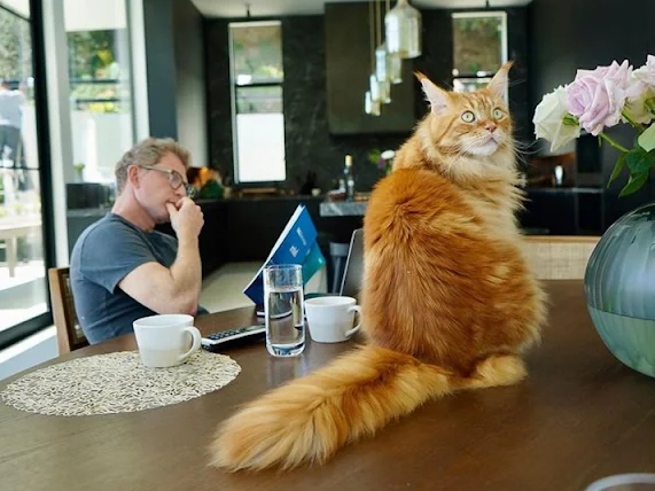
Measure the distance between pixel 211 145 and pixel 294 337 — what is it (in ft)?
23.8

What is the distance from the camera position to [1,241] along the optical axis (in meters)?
3.02

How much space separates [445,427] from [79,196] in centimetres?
338

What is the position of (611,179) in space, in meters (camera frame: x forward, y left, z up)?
(0.95, -0.41, 0.10)

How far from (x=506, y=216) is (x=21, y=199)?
2.96 meters

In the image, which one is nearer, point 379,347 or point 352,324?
point 379,347

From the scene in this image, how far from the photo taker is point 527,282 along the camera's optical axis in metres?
0.88

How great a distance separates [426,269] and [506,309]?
0.40ft

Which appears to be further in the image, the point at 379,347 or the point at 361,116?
the point at 361,116

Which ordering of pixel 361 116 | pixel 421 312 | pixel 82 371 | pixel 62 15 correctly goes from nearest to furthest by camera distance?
pixel 421 312 < pixel 82 371 < pixel 62 15 < pixel 361 116

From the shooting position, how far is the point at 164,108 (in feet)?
18.7

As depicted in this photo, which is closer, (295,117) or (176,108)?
(176,108)

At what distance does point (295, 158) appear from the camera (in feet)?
26.5

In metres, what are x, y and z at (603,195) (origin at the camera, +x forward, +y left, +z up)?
(5.17, -2.16, 0.39)

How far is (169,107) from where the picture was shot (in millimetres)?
5718

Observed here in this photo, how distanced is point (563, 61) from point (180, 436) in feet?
21.2

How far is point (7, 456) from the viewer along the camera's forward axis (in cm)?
70

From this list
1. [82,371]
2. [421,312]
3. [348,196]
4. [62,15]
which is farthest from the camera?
[348,196]

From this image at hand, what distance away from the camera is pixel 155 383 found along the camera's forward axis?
931mm

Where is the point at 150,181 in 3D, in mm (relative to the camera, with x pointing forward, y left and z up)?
(1931, 525, 189)

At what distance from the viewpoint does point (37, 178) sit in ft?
11.4

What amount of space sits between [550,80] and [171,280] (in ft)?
20.4

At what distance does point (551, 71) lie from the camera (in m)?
6.85
